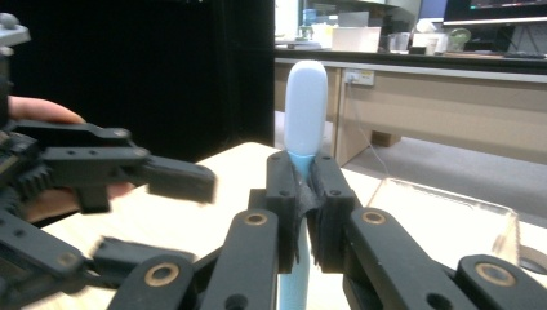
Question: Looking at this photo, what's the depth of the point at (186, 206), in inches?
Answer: 17

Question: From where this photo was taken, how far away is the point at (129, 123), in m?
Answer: 1.18

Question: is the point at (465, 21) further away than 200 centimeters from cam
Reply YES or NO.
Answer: NO.

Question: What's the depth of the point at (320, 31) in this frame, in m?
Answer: 1.77

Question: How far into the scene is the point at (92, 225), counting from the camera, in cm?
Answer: 41

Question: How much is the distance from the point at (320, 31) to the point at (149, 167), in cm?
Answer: 183

